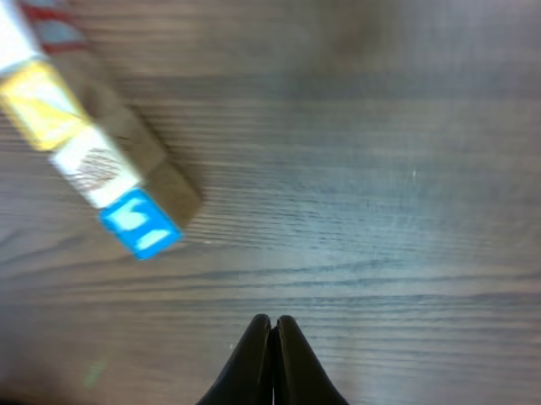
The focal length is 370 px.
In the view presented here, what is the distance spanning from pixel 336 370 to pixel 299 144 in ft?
0.498

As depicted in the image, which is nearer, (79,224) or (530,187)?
(530,187)

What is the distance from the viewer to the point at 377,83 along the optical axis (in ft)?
0.473

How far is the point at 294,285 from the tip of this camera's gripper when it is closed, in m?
0.111

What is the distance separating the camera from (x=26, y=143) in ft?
0.645

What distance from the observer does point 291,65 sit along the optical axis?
0.485ft

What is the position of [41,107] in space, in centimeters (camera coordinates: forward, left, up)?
(14.6, 9.2, 3.8)

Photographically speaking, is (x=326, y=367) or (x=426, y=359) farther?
(x=326, y=367)

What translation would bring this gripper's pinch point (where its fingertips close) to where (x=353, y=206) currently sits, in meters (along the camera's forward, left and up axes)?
(0.078, -0.039, 0.033)

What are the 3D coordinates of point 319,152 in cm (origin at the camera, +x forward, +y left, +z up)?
(16.3, -2.2, 2.2)

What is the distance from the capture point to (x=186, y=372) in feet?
0.879

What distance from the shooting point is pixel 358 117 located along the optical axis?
0.499 ft

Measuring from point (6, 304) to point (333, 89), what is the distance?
0.945 ft

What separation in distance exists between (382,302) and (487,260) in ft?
0.183

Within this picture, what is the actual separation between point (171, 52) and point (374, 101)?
0.088 metres

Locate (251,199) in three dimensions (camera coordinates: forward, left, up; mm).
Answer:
(183, 9, 1)

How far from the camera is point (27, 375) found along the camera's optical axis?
0.322 m

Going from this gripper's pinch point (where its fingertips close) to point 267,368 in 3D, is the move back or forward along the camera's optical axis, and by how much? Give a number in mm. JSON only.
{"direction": "back", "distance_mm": 24}

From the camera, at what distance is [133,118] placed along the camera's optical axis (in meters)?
0.170

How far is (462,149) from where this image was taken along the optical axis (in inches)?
5.87

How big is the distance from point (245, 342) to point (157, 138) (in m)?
0.128

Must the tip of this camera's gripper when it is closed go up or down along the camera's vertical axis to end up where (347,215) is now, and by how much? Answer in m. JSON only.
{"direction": "up", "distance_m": 0.028}

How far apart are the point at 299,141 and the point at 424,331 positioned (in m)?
0.127

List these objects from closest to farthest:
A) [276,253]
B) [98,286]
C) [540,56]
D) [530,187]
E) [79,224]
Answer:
[540,56] < [530,187] < [276,253] < [79,224] < [98,286]

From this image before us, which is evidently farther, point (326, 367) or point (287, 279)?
point (326, 367)

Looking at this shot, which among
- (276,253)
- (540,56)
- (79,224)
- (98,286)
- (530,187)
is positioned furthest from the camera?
(98,286)

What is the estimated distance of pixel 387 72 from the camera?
0.141 meters
